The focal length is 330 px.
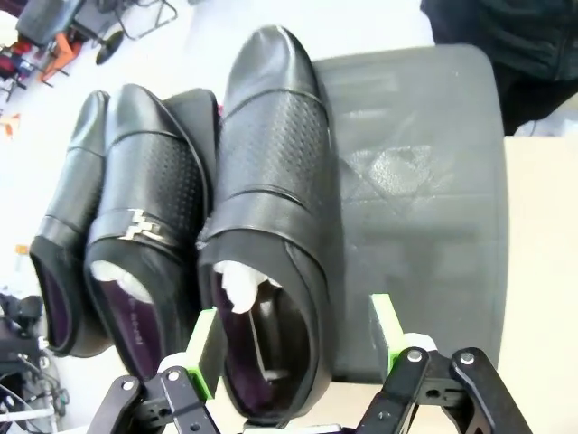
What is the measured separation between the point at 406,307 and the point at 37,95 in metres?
4.076

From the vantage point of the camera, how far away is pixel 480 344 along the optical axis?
20.6cm

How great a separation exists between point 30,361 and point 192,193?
254.7 centimetres

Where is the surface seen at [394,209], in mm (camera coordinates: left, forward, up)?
(-72, 223, 9)

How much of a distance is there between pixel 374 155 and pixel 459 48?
10.5 centimetres

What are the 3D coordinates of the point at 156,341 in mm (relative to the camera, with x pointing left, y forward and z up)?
(111, 244, -99)

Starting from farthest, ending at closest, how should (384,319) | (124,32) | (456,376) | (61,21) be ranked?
(124,32) > (61,21) > (384,319) > (456,376)

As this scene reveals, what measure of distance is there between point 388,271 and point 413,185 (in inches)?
2.50

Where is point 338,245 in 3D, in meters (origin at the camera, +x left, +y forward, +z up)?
(-0.035, 0.239, -0.017)

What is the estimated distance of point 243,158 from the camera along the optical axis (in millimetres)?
189

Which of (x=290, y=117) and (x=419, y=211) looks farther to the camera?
(x=419, y=211)

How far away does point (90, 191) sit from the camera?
0.862ft

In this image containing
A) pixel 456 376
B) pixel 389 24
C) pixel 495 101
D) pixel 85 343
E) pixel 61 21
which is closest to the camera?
pixel 456 376

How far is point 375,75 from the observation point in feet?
0.717

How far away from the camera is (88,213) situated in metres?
0.260

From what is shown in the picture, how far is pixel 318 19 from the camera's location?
1477 mm

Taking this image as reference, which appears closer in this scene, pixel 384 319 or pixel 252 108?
pixel 384 319

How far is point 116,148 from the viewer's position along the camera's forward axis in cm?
24.6

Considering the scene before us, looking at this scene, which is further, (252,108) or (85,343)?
(85,343)

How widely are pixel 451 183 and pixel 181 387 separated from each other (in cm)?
20.1

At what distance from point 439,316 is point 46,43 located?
292.7cm

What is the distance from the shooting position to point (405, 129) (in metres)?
0.214

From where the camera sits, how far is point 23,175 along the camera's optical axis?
235.6 centimetres
